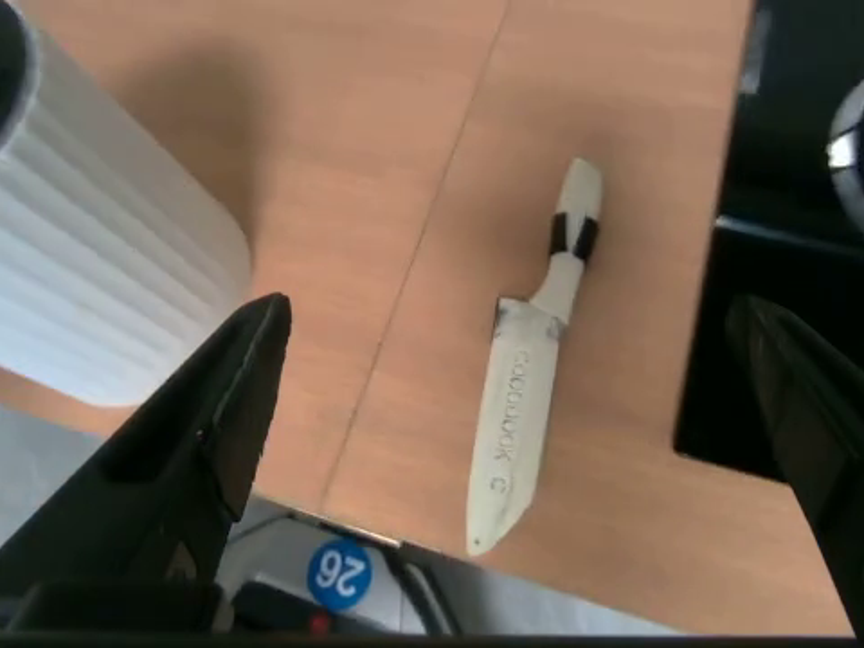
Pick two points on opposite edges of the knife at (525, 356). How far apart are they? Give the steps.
Actual size ≈ 29.0 cm
Endpoints: (478, 553), (573, 161)
Size in the image = √((573 - 478)² + (553 - 161)²) = 403 px
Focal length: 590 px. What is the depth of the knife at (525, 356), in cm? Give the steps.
Depth = focal length × actual size / size in the image = 590 × 29.0 / 403 = 42.5 cm
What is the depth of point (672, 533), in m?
0.360
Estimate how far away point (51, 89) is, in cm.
25.8
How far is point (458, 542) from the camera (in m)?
0.367
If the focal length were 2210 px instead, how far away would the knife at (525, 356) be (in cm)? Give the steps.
Depth = focal length × actual size / size in the image = 2210 × 29.0 / 403 = 159.0 cm
